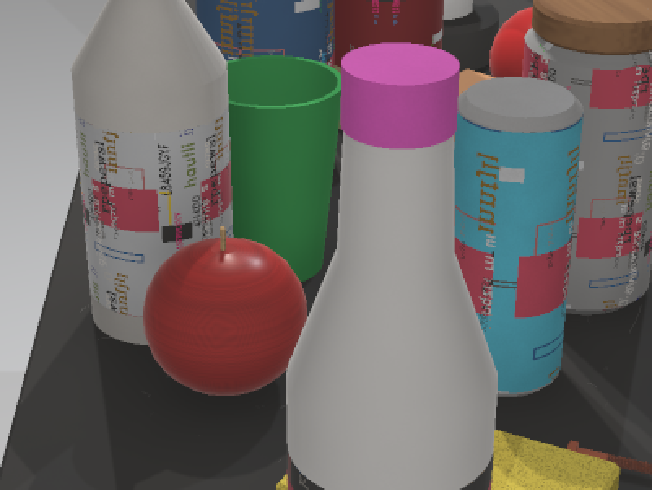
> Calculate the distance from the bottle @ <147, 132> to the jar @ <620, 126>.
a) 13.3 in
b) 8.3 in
b)
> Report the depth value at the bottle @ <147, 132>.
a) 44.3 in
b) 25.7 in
b)
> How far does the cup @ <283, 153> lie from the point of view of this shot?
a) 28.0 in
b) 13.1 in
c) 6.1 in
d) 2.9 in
a)
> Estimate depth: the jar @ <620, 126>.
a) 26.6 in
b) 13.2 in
a)
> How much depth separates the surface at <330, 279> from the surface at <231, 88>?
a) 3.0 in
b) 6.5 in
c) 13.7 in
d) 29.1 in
c)
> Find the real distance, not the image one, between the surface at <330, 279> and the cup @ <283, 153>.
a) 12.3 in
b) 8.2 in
a)
